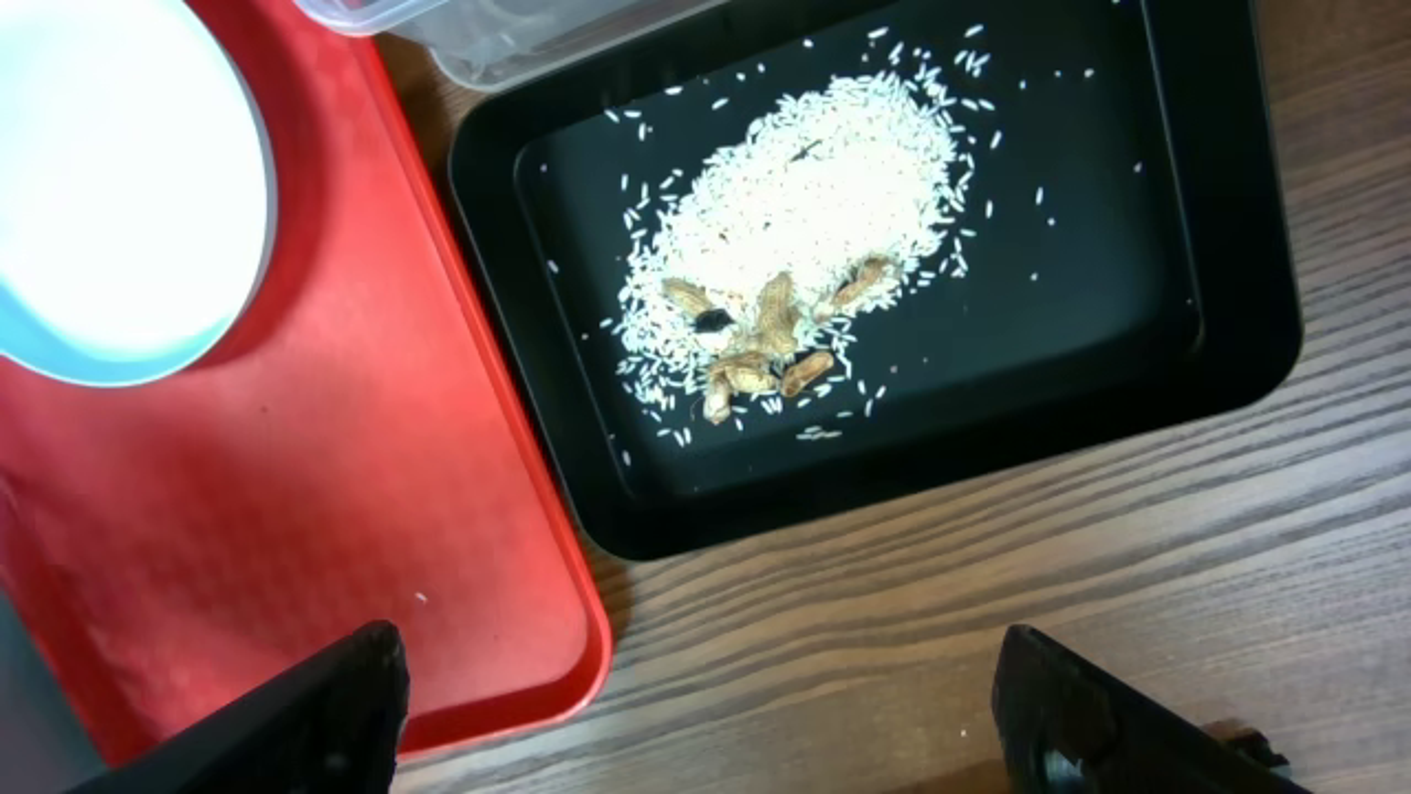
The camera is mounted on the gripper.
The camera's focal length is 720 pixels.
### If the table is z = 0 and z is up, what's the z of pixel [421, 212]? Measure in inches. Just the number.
0.0

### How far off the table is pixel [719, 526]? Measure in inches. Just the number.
0.6

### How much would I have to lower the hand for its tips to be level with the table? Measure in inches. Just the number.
8.6

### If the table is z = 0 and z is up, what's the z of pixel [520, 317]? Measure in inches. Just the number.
0.9

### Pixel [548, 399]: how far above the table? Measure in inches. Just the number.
1.0

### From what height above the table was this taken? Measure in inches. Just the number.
11.8

